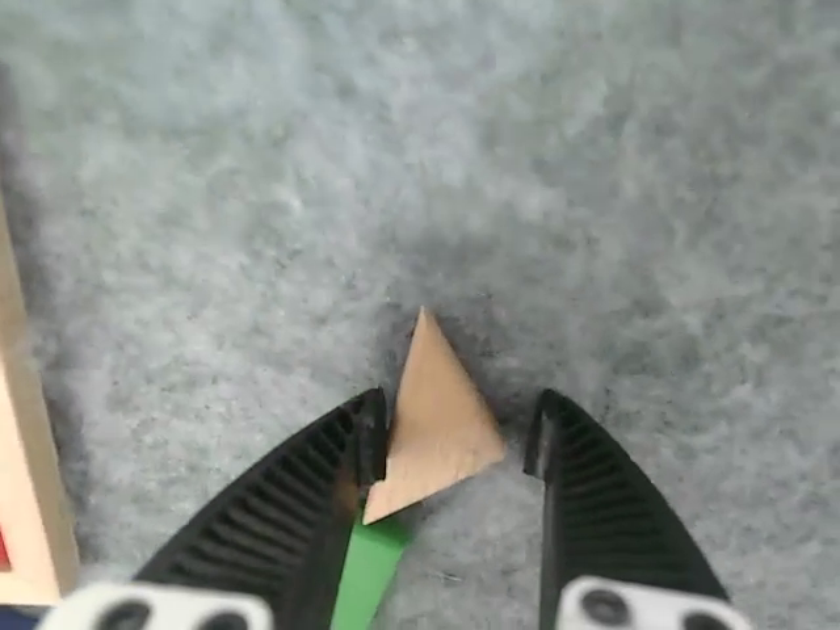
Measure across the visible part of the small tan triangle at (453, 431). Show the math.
Physical size ≈ 2.4 cm
Edge pixels: (395, 415), (504, 445)
Size in pixels = √((504 - 395)² + (445 - 415)²) = 113 px
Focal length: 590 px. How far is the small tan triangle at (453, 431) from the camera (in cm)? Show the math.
Depth = focal length · physical size / size in pixels = 590 · 2.4 / 113 = 12.5 cm
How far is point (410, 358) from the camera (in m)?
0.119
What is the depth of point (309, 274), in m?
0.116
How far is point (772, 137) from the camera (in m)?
0.103
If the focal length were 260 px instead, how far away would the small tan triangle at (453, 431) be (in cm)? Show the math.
Depth = focal length · physical size / size in pixels = 260 · 2.4 / 113 = 5.5 cm
